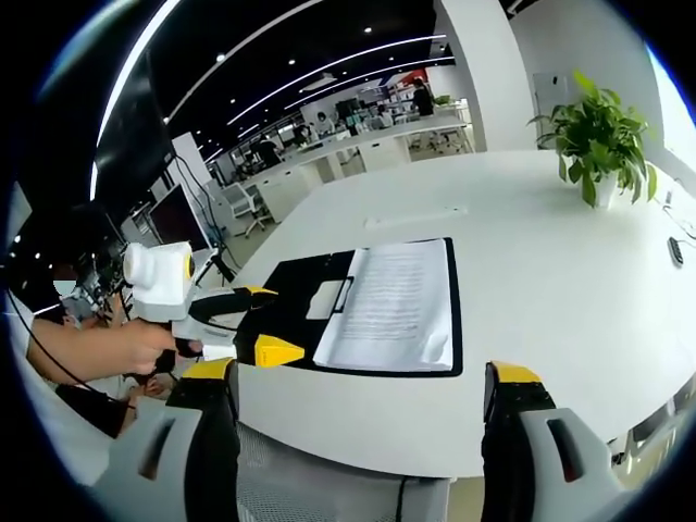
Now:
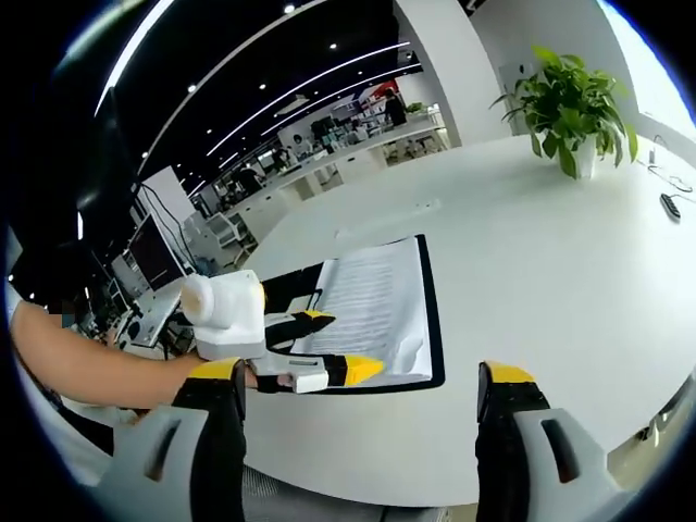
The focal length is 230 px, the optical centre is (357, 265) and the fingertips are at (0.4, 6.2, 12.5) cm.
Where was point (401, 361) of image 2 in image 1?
[430, 351]
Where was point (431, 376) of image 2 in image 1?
[451, 367]
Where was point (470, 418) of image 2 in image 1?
[478, 413]
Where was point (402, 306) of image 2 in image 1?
[431, 303]
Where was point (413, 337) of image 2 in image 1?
[441, 332]
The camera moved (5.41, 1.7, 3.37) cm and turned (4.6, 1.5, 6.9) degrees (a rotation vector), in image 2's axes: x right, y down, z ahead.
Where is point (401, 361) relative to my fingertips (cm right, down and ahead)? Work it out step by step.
In image 1: (430, 351)
Lens distortion: too large to triangulate
Estimated depth ≈ 24.6 cm
Right of the camera ≈ 5.1 cm
Down from the camera ≈ 11.0 cm
Offset = (right, down, depth) - fingertips = (5.1, 11.0, 24.6) - (0.4, 6.2, 12.5) = (4.7, 4.8, 12.1) cm
Between the fingers? no
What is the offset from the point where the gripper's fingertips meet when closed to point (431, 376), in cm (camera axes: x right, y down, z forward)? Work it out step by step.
In image 1: (451, 367)
Lens distortion: too large to triangulate
Estimated depth ≈ 22.4 cm
Right of the camera ≈ 8.2 cm
Down from the camera ≈ 12.3 cm
Offset = (right, down, depth) - fingertips = (8.2, 12.3, 22.4) - (0.4, 6.2, 12.5) = (7.8, 6.1, 9.9) cm
Between the fingers? no
